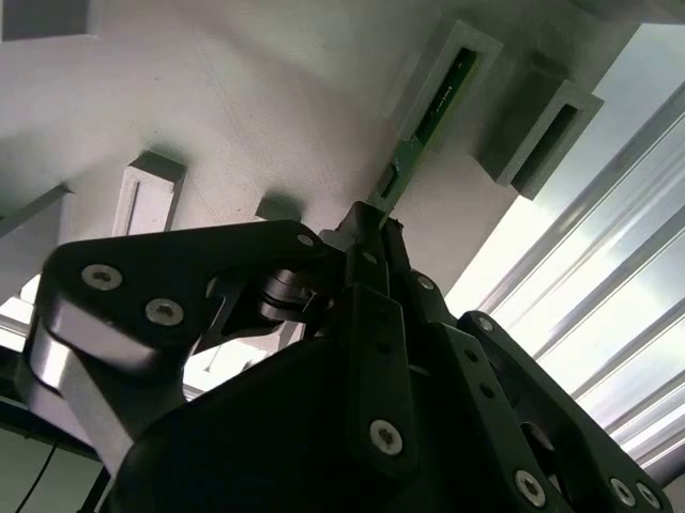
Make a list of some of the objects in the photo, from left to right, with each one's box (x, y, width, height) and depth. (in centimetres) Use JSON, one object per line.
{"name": "gray slotted block", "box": [0, 186, 70, 118], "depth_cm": 15.1}
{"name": "gray slotted block", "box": [112, 152, 74, 84], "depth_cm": 15.1}
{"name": "gray slotted block", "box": [255, 195, 48, 26], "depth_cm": 16.3}
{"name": "gray slotted block", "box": [391, 15, 112, 125], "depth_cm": 11.7}
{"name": "gray slotted block", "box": [476, 69, 128, 130], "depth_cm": 12.9}

